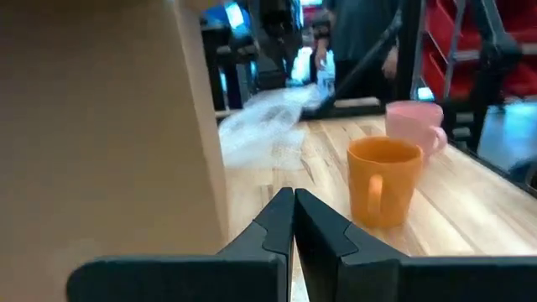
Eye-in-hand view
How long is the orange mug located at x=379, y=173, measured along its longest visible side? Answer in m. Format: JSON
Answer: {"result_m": 0.119}
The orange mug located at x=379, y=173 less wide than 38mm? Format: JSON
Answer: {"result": false}
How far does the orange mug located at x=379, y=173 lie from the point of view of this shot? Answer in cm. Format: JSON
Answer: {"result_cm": 30.4}
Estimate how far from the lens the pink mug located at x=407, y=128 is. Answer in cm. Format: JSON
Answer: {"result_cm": 45.2}
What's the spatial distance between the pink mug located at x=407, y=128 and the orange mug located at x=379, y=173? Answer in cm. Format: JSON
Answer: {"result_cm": 19.3}
